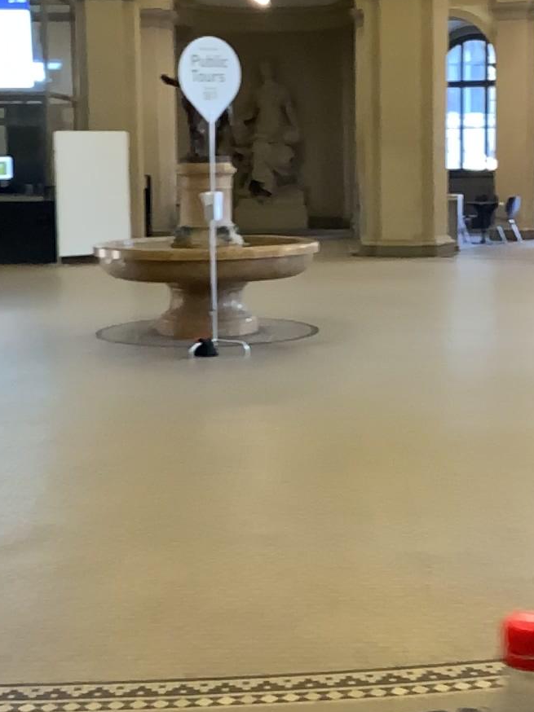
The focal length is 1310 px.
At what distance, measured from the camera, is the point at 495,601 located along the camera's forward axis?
4.48m

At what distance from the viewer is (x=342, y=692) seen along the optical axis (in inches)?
153

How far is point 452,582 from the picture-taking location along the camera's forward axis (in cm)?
461

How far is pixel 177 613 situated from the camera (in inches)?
174
